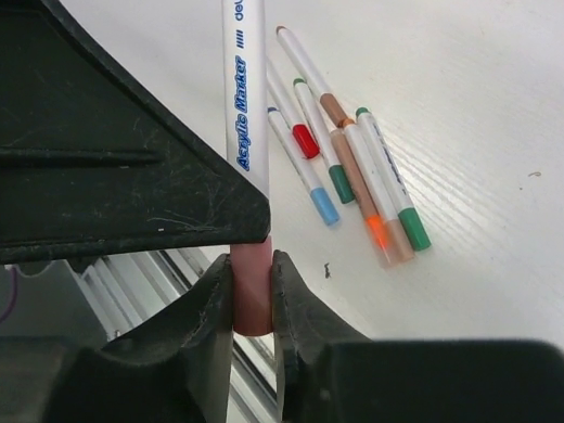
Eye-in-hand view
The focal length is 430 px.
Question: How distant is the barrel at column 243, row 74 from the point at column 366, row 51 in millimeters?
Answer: 269

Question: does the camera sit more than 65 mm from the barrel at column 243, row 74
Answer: Yes.

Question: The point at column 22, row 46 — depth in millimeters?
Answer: 97

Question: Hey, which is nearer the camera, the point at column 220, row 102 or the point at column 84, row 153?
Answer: point at column 84, row 153

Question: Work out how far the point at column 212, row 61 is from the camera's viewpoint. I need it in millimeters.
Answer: 439

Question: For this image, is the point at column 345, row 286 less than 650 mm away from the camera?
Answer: Yes.

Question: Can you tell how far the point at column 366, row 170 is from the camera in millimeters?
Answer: 331

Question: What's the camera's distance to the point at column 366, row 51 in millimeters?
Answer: 364

